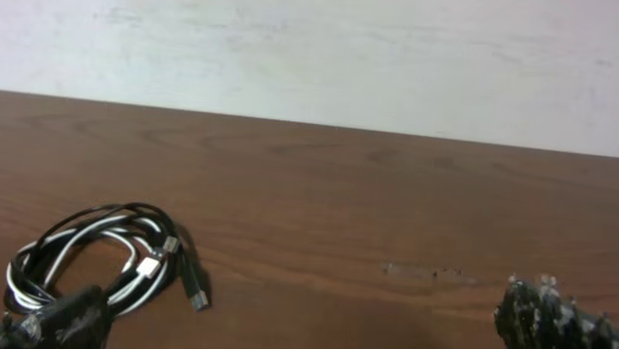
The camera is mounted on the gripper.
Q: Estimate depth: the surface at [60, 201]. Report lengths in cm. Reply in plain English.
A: The z-distance from the camera to the surface at [60, 201] is 41.4 cm.
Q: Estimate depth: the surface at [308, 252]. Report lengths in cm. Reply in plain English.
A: The z-distance from the camera to the surface at [308, 252] is 36.6 cm.
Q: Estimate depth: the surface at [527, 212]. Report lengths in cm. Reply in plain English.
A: The z-distance from the camera to the surface at [527, 212] is 44.2 cm.
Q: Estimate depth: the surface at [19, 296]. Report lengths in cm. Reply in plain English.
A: The z-distance from the camera to the surface at [19, 296] is 27.9 cm.
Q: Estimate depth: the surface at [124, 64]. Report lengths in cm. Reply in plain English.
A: The z-distance from the camera to the surface at [124, 64] is 62.9 cm.
